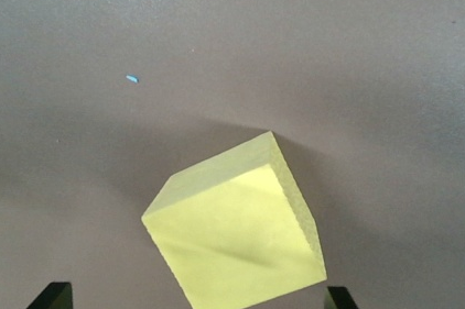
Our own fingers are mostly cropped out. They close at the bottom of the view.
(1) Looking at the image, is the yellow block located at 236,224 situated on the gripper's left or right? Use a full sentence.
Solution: Relative to the end effector, the yellow block located at 236,224 falls on the right.
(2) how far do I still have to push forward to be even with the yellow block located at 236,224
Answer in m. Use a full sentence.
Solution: Counting only the direction the gripper points, the yellow block located at 236,224 is ahead of the jaw tips by 0.025 metres.
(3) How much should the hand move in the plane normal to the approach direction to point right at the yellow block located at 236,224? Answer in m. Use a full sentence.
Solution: In the end effector's frame, pointing the fingers straight at the yellow block located at 236,224 calls for a shift of 0.015 metres to the right and 0.026 metres up.
